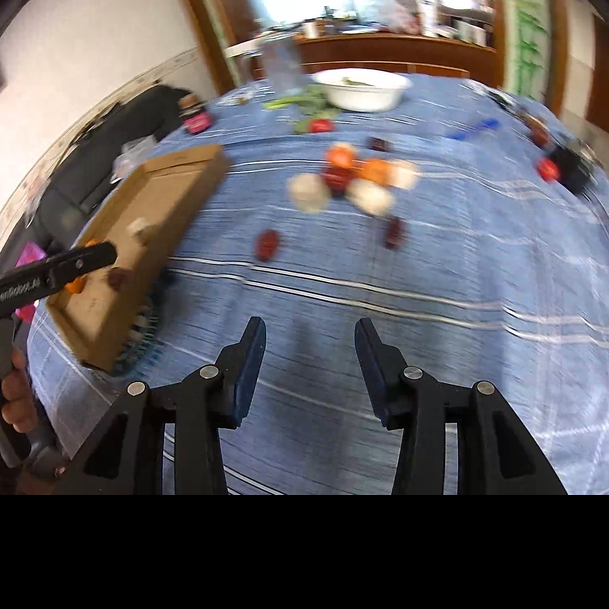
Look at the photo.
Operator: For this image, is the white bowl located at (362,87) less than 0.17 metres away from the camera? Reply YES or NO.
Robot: NO
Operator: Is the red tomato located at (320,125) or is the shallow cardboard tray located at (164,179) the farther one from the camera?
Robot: The shallow cardboard tray
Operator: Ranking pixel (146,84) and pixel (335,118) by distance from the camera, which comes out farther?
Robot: Pixel (146,84)
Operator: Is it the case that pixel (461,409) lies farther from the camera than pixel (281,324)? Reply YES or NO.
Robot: NO
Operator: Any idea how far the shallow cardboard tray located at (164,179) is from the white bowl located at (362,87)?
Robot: 0.343 metres
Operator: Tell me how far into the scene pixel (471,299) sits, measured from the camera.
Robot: 0.149 metres
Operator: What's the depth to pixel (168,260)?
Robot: 0.245 metres
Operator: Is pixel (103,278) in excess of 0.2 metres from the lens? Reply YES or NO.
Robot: YES
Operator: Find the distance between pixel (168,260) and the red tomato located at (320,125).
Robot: 0.250 metres
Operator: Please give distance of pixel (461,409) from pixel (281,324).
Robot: 0.136 metres
